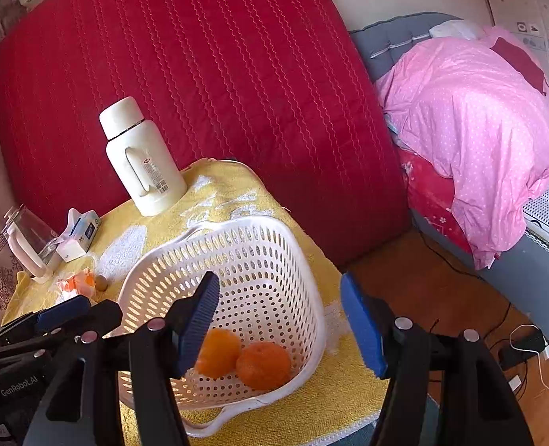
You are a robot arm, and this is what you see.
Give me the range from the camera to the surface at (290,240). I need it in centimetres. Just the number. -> 19.5
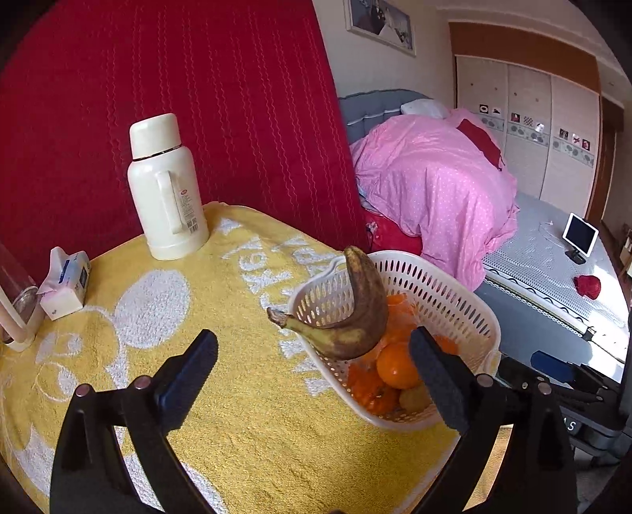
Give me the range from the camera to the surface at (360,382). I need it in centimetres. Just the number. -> 18.0
